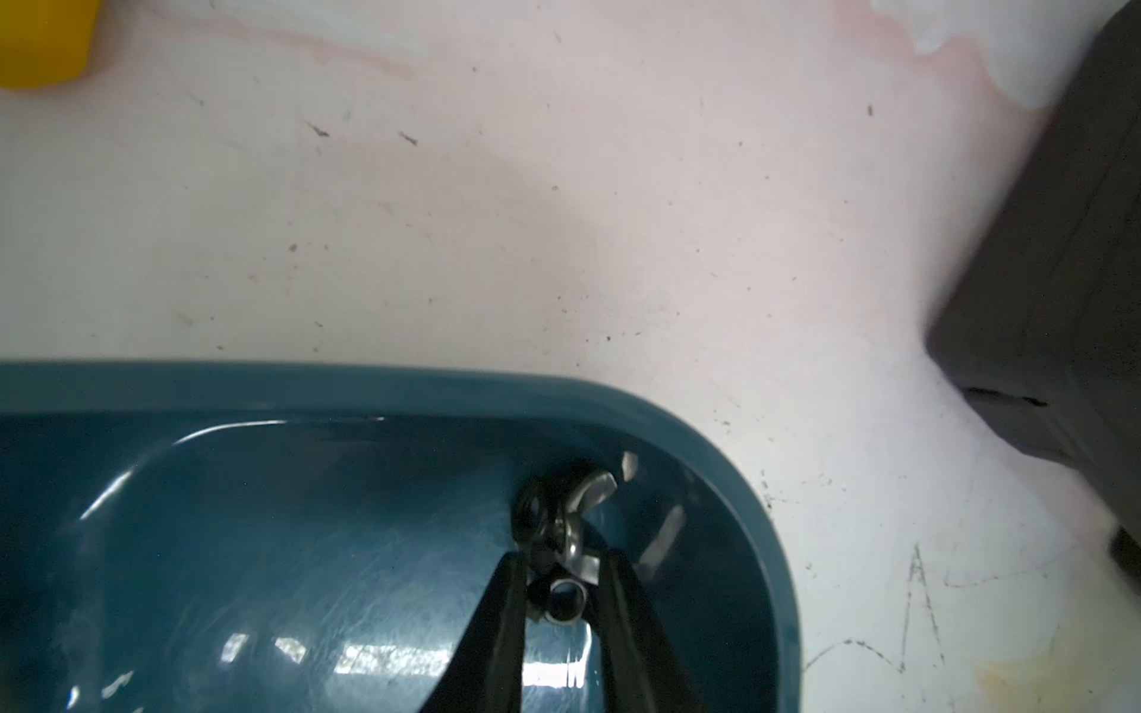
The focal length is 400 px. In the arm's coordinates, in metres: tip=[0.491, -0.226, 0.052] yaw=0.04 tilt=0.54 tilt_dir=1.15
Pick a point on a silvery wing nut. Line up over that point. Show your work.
Silvery wing nut: pixel (565, 601)
Spot straight below the gripper: (547, 541)
Offset right in the image ≈ 0.006 m
Offset up in the image ≈ -0.018 m
Image right, in the arm's axes = (cos(yaw), sin(yaw)) = (cos(0.04), sin(0.04)) = (0.999, 0.040)
Image up, in the arm's axes = (-sin(yaw), cos(yaw)) = (-0.040, 0.999)
Move = offset right · image right + offset up · image up = 0.006 · (0.999, 0.040) + (-0.018) · (-0.040, 0.999) = (0.007, -0.018) m
Goal = tip + move = (0.491, -0.226) + (0.007, -0.018) = (0.498, -0.244) m
Distance to move = √(0.007² + (-0.018)²) = 0.019 m
Lined up before the move (within 0.02 m)? 0.019 < 0.02, so yes
